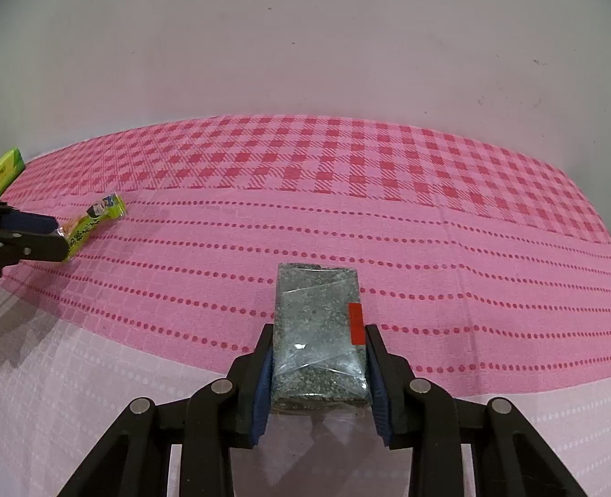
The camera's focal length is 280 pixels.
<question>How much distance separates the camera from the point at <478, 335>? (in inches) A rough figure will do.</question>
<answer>Roughly 5 inches from the viewpoint.</answer>
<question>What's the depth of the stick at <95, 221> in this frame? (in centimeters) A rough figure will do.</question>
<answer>The stick at <95, 221> sits about 18 centimeters away.</answer>
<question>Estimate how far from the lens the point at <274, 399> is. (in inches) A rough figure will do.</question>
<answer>Its depth is about 4 inches.</answer>
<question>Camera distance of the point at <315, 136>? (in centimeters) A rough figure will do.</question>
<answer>Somewhere near 26 centimeters.</answer>
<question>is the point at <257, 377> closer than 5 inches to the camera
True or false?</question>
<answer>True.</answer>
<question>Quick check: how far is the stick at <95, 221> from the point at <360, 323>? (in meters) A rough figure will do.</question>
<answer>I get 0.21 meters.</answer>
